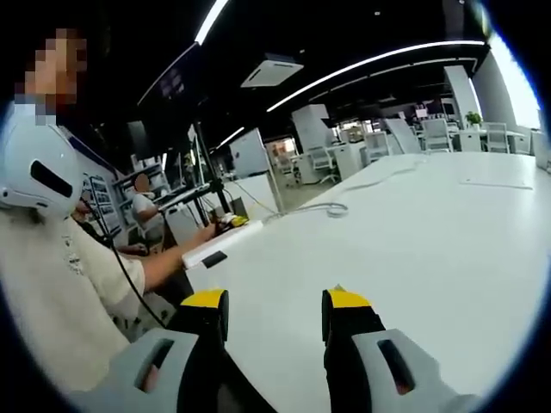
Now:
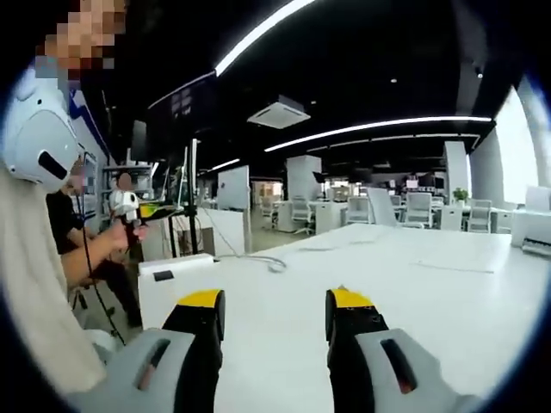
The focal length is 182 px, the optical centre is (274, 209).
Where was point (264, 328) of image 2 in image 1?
[362, 278]
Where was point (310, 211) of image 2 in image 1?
[330, 157]
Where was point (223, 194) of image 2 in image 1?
[240, 163]
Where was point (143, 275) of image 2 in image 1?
[191, 267]
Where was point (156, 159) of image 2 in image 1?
[163, 150]
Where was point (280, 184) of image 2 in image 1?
[291, 140]
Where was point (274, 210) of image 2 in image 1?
[293, 165]
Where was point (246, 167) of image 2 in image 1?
[256, 129]
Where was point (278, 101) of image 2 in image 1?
[266, 58]
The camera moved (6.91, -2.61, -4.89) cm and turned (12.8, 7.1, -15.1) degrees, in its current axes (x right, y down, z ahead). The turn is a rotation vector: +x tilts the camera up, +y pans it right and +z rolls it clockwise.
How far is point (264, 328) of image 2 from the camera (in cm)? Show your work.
Same point in image 1: (362, 278)
Lens distortion: too large to triangulate
Depth by eye ≈ 22.6 cm
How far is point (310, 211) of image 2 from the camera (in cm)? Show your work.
Same point in image 1: (330, 157)
Lens distortion: small
Corrected for the turn = (330, 157) rotated by (-12.8, -7.1, 15.1) degrees = (311, 212)
Shift in x = 311 - 310 = 1 px, too small to triangulate
Depth by eye ≈ 400.4 cm
